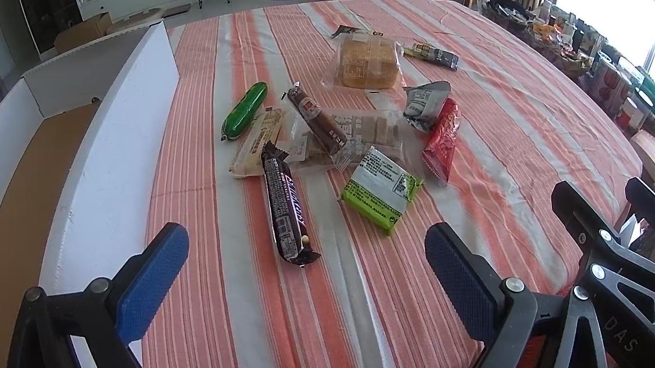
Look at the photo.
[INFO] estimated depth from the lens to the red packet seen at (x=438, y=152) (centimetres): 24.7
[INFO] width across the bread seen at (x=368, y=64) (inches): 3.0
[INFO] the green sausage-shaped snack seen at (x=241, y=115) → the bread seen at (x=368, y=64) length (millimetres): 161
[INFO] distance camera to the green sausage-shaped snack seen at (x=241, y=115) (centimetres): 30.0
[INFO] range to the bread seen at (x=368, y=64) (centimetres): 32.4
